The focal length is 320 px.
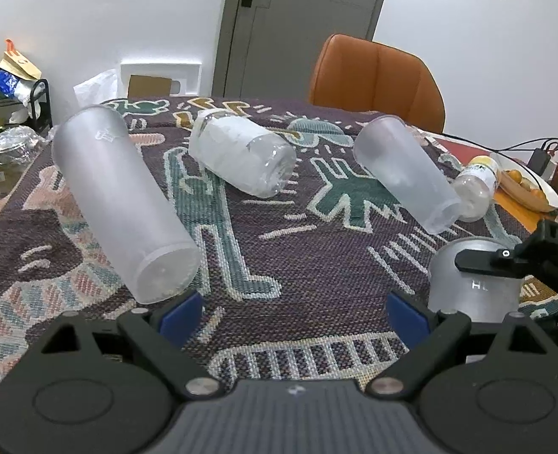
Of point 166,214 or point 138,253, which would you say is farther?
point 166,214

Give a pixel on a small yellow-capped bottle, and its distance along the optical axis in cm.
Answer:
(475,185), 34.1 cm

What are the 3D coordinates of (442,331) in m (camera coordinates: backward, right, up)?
(-0.081, 0.048, -0.031)

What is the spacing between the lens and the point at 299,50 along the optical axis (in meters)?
1.551

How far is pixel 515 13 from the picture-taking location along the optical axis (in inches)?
26.57

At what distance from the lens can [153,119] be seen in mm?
419

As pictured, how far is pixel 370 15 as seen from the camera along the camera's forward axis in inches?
57.85

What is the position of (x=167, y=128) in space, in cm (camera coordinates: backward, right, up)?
(-40.8, -15.7, 13.7)

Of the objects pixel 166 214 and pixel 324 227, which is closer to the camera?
pixel 166 214

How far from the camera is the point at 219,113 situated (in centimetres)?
30.6

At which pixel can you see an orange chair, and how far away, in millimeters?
[375, 79], 832 millimeters

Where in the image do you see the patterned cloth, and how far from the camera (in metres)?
(299, 258), 0.269 metres

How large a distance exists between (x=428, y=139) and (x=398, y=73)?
381mm

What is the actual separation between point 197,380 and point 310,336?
15.9 centimetres

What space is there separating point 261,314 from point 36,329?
0.167 metres

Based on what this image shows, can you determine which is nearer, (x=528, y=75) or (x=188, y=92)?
(x=528, y=75)

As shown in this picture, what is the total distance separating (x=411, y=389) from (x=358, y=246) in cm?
24.1

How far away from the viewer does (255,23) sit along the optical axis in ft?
4.603

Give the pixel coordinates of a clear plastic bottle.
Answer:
(244, 160)

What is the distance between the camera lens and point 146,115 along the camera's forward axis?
43.0 cm

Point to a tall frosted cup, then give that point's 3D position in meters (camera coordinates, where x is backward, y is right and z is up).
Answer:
(121, 207), at (-0.196, -0.108, 0.013)

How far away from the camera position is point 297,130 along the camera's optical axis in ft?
1.550
